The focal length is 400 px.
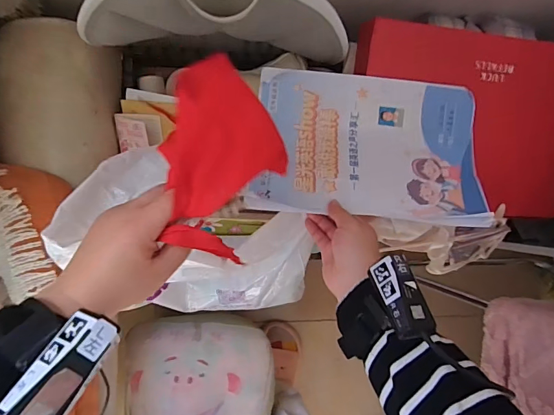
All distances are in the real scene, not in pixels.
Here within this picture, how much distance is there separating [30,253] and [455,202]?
0.53 m

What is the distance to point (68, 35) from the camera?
1.778 ft

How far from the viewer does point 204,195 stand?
1.040ft

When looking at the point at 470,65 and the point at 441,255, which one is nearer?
the point at 470,65

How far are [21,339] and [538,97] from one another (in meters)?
0.67

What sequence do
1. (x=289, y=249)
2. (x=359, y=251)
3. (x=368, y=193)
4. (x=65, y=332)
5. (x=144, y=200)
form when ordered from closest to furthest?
(x=65, y=332)
(x=144, y=200)
(x=359, y=251)
(x=368, y=193)
(x=289, y=249)

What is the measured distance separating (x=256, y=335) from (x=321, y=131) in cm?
43.1

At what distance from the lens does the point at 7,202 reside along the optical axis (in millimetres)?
503

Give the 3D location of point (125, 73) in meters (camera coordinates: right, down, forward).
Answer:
(-0.246, -0.219, 0.659)

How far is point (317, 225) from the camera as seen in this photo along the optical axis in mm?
491

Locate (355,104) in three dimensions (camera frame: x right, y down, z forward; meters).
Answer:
(0.106, -0.139, 0.535)

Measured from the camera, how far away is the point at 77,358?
239mm

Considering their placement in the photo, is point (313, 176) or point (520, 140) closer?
point (313, 176)

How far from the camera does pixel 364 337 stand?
368 millimetres

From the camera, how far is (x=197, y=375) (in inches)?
28.84

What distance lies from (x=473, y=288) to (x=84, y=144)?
3.969ft

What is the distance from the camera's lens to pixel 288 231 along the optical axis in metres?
0.51

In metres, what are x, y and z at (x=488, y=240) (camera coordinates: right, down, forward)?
(0.388, 0.060, 0.723)

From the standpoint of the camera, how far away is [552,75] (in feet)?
1.80

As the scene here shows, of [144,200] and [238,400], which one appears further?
[238,400]

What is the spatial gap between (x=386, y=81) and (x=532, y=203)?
11.91 inches

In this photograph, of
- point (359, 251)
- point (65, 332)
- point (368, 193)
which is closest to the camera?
point (65, 332)

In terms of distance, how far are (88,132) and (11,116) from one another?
9.4 cm
